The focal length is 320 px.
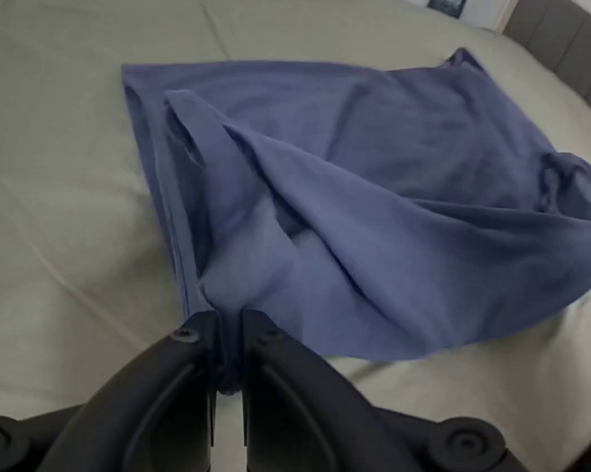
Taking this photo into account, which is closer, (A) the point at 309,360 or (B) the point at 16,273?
(A) the point at 309,360

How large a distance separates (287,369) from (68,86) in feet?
1.063

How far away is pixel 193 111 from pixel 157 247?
10.3 cm

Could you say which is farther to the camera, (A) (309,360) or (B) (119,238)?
(B) (119,238)

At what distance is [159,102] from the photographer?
0.757 ft

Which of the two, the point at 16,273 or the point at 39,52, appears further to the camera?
the point at 39,52

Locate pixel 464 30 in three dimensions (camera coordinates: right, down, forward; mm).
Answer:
(561, -591, 779)

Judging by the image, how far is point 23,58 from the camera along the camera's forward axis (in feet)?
0.773

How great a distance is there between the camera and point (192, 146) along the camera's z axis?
204 mm

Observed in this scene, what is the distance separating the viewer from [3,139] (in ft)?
0.609

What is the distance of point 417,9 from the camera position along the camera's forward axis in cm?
75.9

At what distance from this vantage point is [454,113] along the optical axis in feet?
1.129

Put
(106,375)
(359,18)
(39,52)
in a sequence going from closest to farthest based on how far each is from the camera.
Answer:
1. (106,375)
2. (39,52)
3. (359,18)

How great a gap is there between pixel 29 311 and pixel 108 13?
42.1 centimetres

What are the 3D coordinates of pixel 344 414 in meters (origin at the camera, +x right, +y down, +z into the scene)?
(0.012, 0.038, 0.063)

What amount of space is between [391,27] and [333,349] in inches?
24.82

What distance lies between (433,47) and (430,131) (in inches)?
15.25

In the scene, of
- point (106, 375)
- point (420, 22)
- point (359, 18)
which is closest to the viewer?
point (106, 375)

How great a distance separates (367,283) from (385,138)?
156 mm

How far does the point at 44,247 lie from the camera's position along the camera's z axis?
0.167m

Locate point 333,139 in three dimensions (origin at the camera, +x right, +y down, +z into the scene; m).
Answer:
(0.035, -0.082, 0.270)

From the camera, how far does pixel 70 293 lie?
0.531 feet

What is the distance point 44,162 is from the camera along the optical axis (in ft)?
0.633
